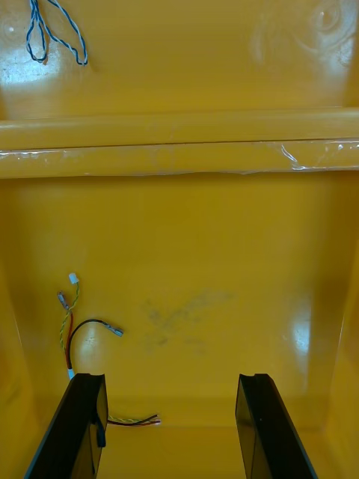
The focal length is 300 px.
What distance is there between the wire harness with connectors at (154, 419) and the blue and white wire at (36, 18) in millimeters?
361
